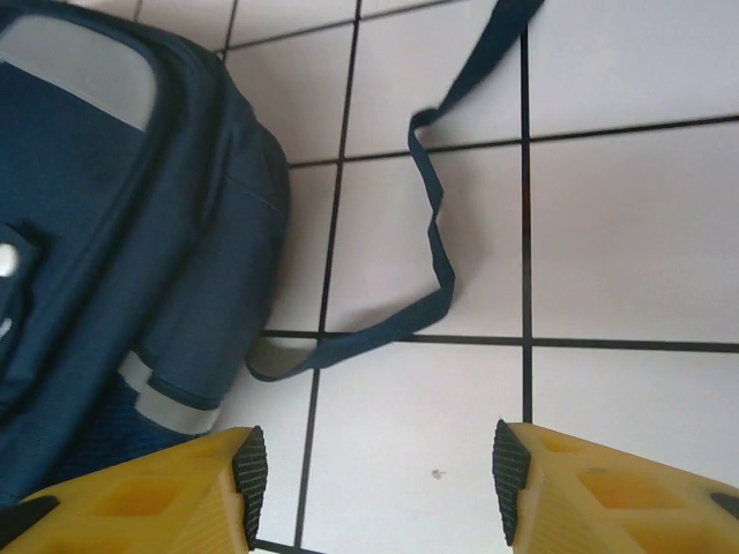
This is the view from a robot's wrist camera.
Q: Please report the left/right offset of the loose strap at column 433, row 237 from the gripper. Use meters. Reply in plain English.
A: For the fingers to line up with the loose strap at column 433, row 237, the hand should shift 0.029 m to the right.
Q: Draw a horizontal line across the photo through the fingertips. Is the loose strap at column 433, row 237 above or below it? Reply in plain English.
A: In the photo, the loose strap at column 433, row 237 is above the fingertips.
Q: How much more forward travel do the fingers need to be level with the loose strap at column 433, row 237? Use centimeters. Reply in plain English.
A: Looking down the gripper's axis, the fingertips are behind the loose strap at column 433, row 237 by 14.2 cm.
